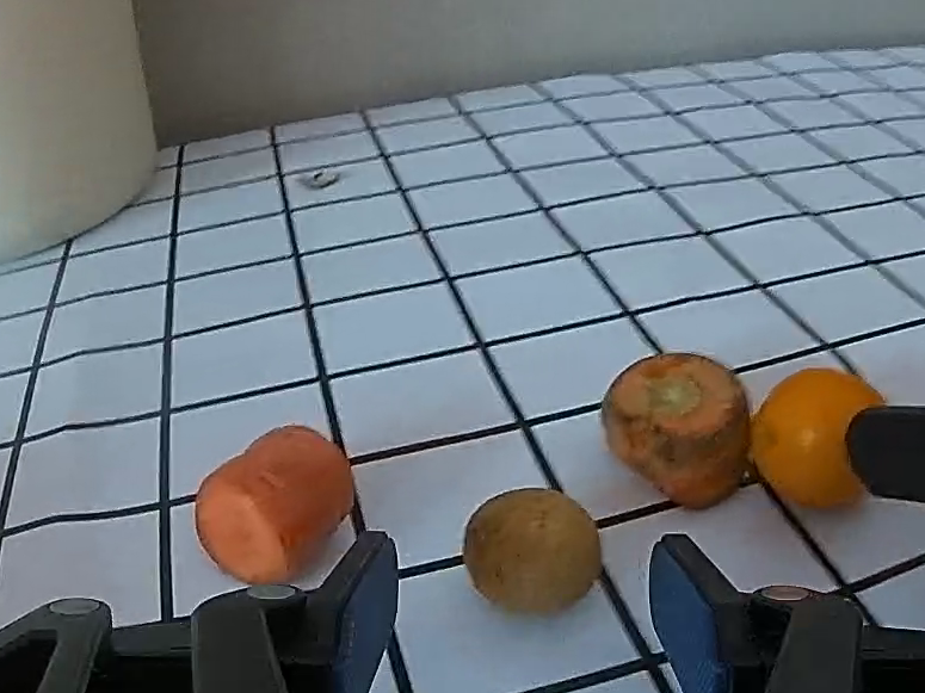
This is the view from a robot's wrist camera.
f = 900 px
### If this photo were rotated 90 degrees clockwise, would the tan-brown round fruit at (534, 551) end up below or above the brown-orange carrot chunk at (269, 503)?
below

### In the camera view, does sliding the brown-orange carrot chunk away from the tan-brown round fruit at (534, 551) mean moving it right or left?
left

